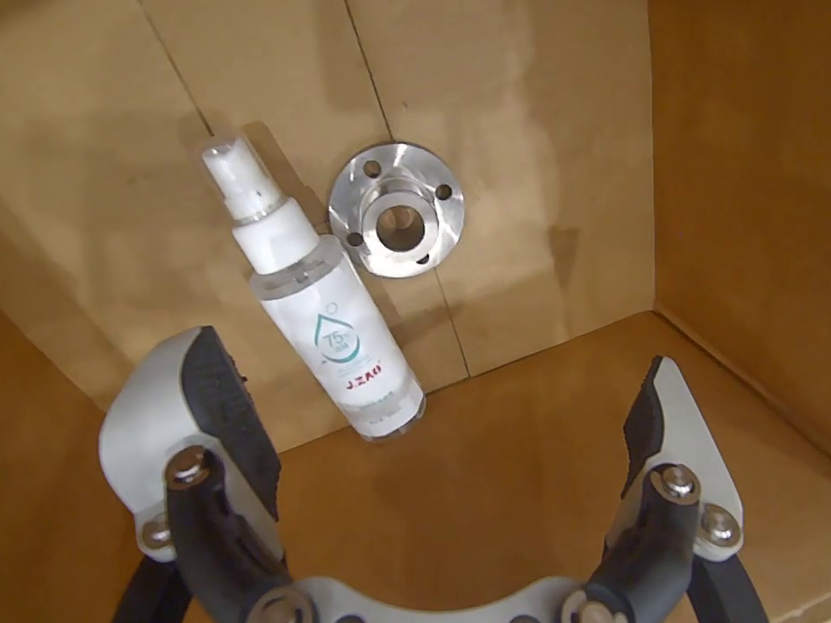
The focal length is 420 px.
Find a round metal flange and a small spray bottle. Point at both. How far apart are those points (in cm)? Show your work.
Round metal flange: at (397, 205), depth ≈ 16.1 cm
Small spray bottle: at (307, 286), depth ≈ 15.8 cm
Offset in the image plane ≈ 4.6 cm
Depth offset = 16.1 - 15.8 = 0.3 cm
Total distance = √(offset in the image plane² + depth offset²) = √(4.6² + 0.3²) = 4.6 cm
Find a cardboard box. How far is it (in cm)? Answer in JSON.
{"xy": [744, 173], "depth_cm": 14.4}
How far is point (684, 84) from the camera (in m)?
0.154
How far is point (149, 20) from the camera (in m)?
0.130
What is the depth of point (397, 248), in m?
0.170
